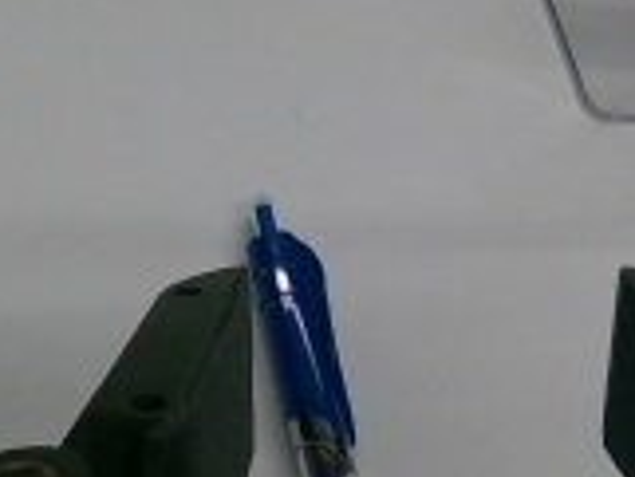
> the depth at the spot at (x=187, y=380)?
I'd say 8.2 cm.
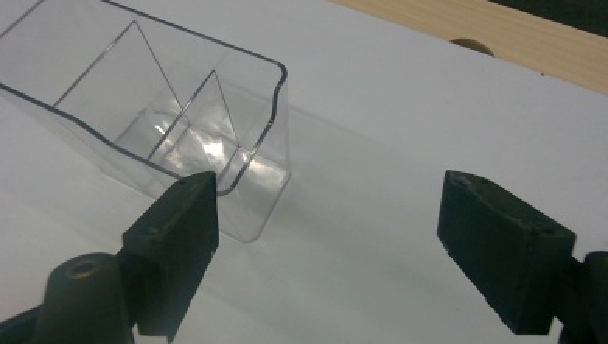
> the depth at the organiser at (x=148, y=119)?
I'd say 24.9 cm.
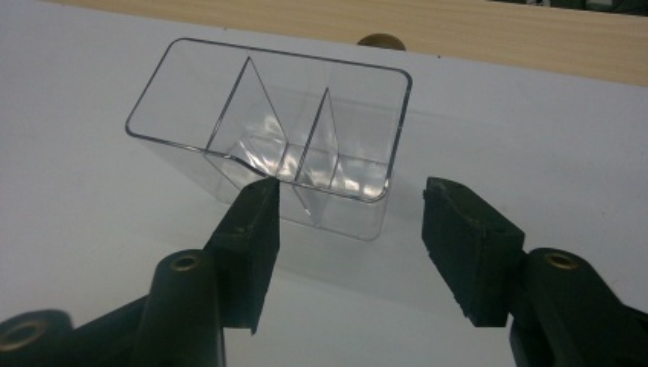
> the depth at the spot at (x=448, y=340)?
I'd say 19.7 cm.
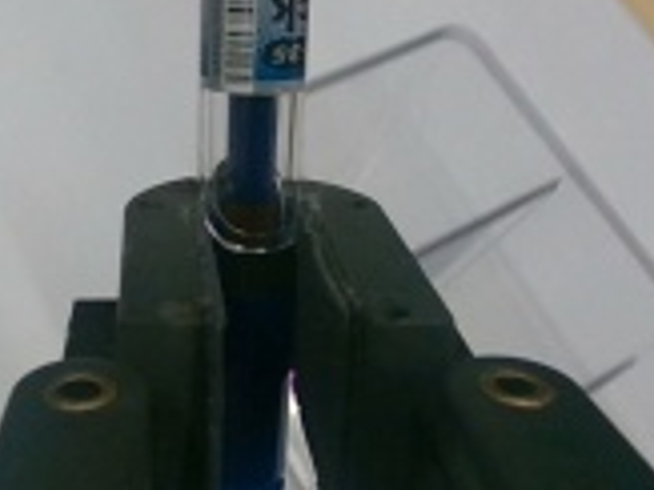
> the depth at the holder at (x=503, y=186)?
I'd say 32.2 cm.
